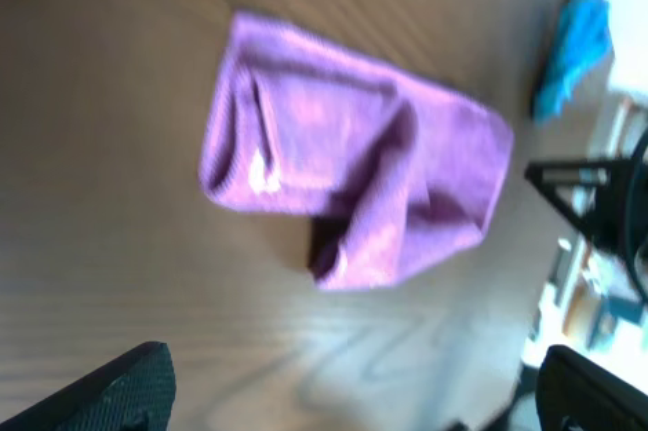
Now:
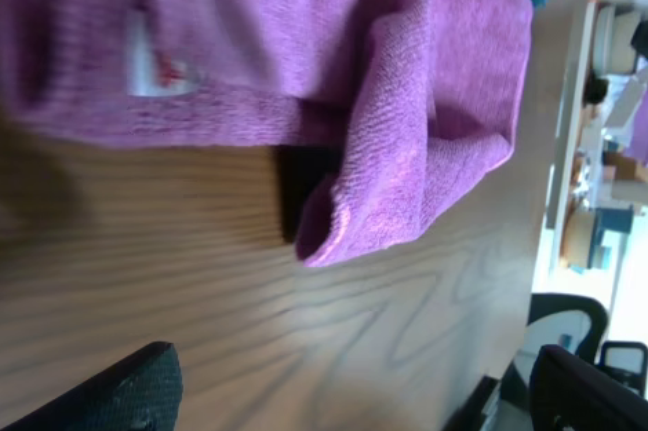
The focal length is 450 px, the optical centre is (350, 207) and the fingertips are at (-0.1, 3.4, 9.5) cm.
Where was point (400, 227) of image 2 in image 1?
[382, 276]
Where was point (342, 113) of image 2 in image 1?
[356, 200]
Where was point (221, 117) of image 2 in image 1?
[288, 200]
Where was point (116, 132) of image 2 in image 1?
[242, 204]
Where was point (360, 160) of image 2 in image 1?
[357, 230]
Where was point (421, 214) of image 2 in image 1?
[397, 269]
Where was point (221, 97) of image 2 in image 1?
[291, 190]
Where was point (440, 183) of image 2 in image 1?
[414, 251]
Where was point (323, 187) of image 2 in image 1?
[334, 243]
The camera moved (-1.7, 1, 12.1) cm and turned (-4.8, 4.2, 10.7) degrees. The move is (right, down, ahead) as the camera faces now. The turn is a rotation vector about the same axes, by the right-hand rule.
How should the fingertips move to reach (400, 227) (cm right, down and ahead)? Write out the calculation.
Same point in image 1: (382, 276)
Lens distortion: small
Without the rotation = (382, 276) rotated by (4.8, -4.2, -10.7) degrees = (358, 234)
Shift in x = 358 - 400 = -42 px
Pixels from centre = 358 - 350 = 8 px
Depth = (focal length * move right - pixels from centre * move ahead) / shift = (450 * (-1.7) - 8 * 12.1) / (-42) = (-765 - 96.8) / (-42) = -861.8 / (-42) = 20.5 cm
Right of the camera = (x - centre x) * depth / focal length = (400 - 350) * 20.5 / 450 = 2.3 cm
Down from the camera = (y - centre y) * depth / focal length = (227 - 207) * 20.5 / 450 = 0.9 cm
From the fingertips = (right, down, depth) - fingertips = (2.3, 0.9, 20.5) - (-0.1, 3.4, 9.5) = (2.4, -2.5, 11.0) cm
Between the fingers? no
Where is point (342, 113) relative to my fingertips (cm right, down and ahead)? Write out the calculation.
Same point in image 1: (356, 200)
Lens distortion: small
Without the rotation = (356, 200) rotated by (4.8, -4.2, -10.7) degrees = (318, 164)
Shift in y = 164 - 113 = 51 px
Pixels from centre = 164 - 207 = -43 px
Depth = (focal length * move down - pixels from centre * move ahead) / shift = (450 * 1 - (-43) * 12.1) / 51 = (450 - (-520.3)) / 51 = 970.3 / 51 = 19.0 cm
Right of the camera = (x - centre x) * depth / focal length = (342 - 350) * 19.0 / 450 = -0.3 cm
Down from the camera = (y - centre y) * depth / focal length = (113 - 207) * 19.0 / 450 = -4.0 cm
From the fingertips = (right, down, depth) - fingertips = (-0.3, -4.0, 19.0) - (-0.1, 3.4, 9.5) = (-0.2, -7.4, 9.5) cm
Between the fingers? no
